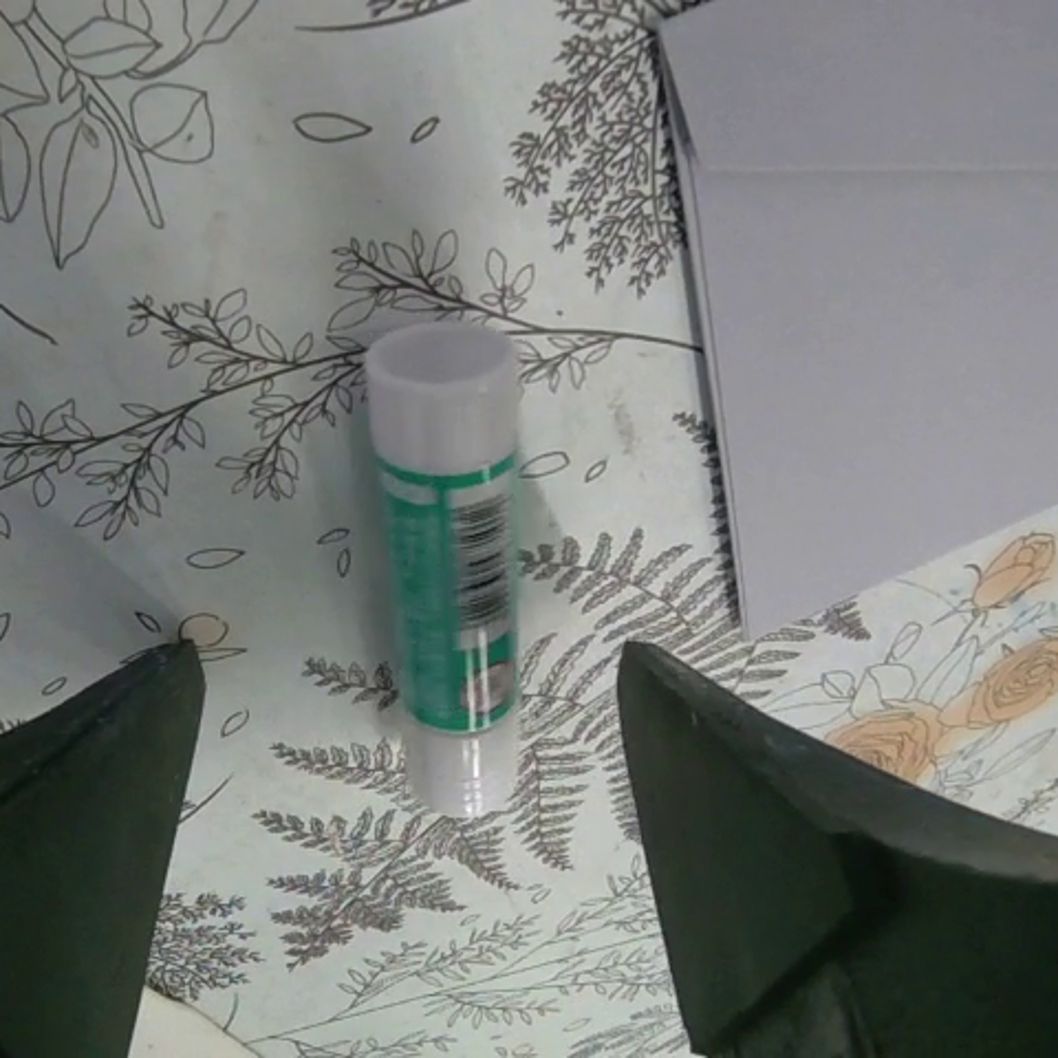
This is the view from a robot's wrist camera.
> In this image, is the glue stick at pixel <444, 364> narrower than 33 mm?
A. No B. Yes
B
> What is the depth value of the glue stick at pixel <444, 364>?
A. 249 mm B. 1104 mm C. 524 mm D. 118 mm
D
